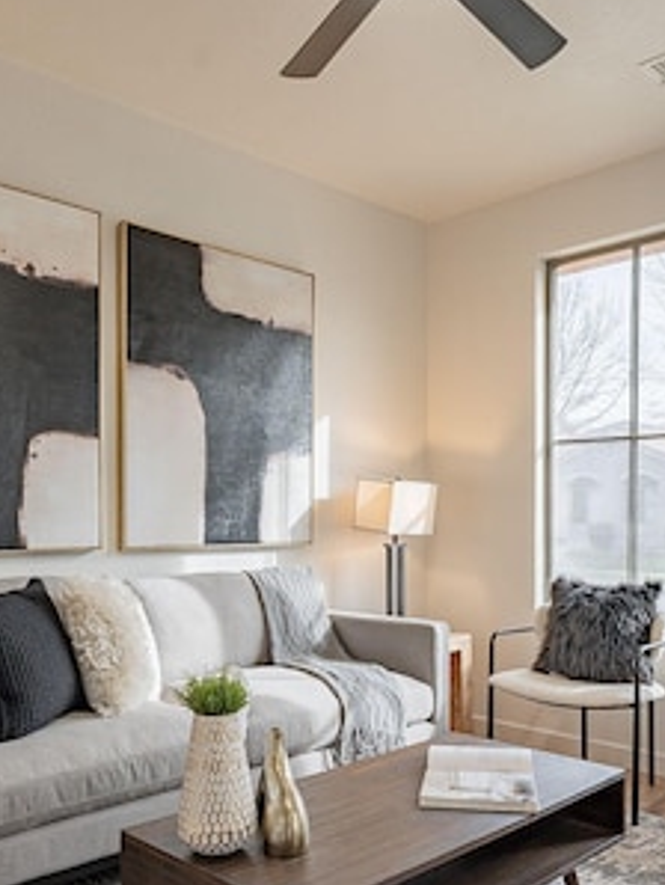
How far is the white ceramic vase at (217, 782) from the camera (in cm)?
176.8
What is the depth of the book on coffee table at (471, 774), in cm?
226.0
